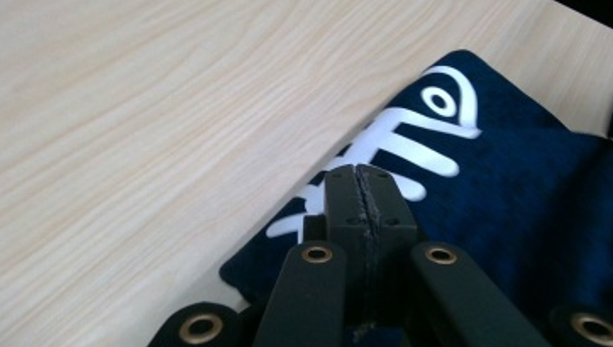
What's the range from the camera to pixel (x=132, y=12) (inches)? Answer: 11.4 inches
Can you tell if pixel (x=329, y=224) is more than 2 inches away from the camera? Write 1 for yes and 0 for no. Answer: 1
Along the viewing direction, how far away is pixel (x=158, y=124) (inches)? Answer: 9.3 inches
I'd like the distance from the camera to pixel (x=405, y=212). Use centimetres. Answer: 8.3 centimetres
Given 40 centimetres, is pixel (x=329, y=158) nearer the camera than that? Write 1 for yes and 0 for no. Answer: 1
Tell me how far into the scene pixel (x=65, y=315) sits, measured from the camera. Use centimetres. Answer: 17.6 centimetres
